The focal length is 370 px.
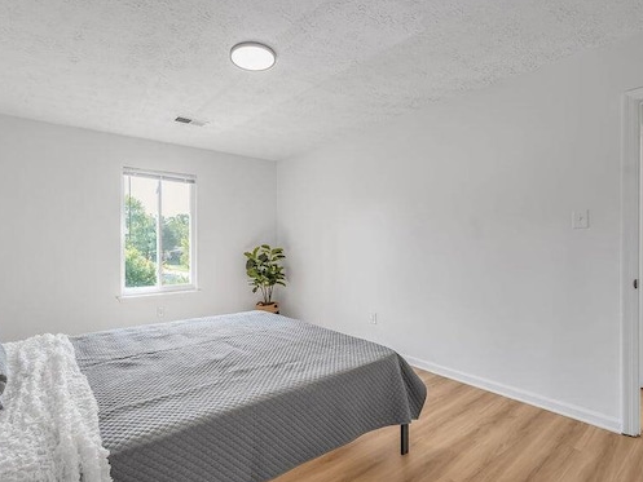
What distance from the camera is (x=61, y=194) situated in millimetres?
3604

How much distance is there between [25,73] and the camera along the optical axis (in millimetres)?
2486

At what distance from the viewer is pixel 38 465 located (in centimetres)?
99

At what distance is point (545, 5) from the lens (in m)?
2.05

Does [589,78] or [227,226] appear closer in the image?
[589,78]

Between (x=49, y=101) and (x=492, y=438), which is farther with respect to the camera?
(x=49, y=101)

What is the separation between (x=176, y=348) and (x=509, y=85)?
311 cm

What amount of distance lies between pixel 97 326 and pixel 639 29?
511cm

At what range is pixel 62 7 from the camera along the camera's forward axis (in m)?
1.81

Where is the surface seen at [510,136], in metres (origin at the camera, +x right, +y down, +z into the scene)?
(1.47, -0.82, 2.98)

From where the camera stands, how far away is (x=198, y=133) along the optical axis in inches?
158

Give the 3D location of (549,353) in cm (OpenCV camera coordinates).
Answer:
(164, 82, 281)

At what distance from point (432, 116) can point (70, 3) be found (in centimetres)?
286

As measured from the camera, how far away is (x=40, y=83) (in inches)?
105

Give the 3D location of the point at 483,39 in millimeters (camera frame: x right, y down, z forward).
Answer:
(1001, -1264, 2356)

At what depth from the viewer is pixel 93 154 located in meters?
3.80

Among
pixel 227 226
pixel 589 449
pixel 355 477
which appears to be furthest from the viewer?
pixel 227 226

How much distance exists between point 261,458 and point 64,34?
2546mm

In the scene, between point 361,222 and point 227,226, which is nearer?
point 361,222

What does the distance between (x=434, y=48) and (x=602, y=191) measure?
145 centimetres

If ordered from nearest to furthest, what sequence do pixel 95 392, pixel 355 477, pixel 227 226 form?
pixel 95 392
pixel 355 477
pixel 227 226

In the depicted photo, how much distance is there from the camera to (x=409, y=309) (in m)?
3.68

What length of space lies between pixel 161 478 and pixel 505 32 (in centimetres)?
287
